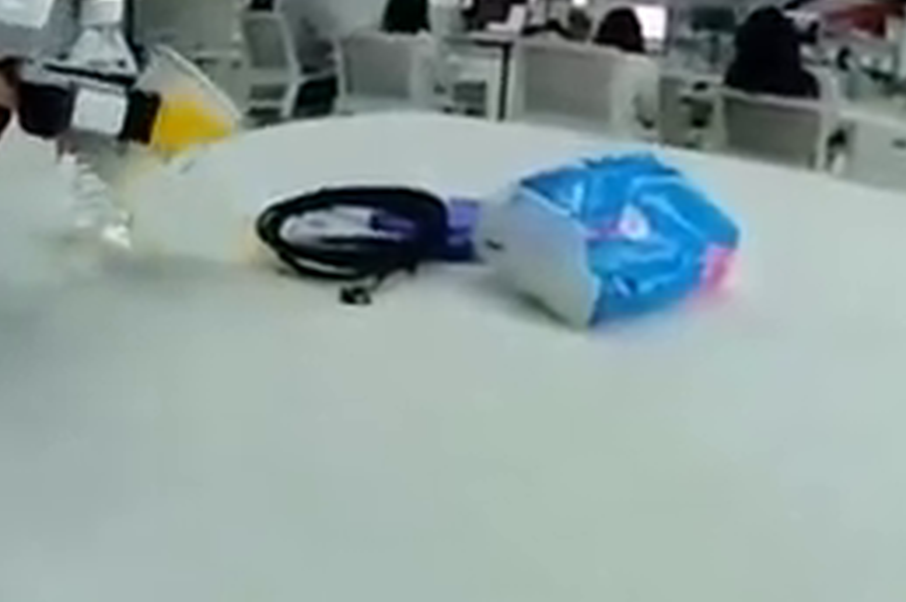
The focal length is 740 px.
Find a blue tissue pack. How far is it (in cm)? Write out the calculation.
Location: (617, 236)
Edge pixels: (585, 159), (630, 317)
Span in pixels = √((630 − 585)² + (317 − 159)²) = 164 px
Physical span ≈ 10.1 cm
Depth = focal length × physical span ÷ span in pixels = 740 × 10.1 ÷ 164 = 45.6 cm
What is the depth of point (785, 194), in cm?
87.6
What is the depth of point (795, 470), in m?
0.287
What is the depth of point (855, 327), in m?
0.452
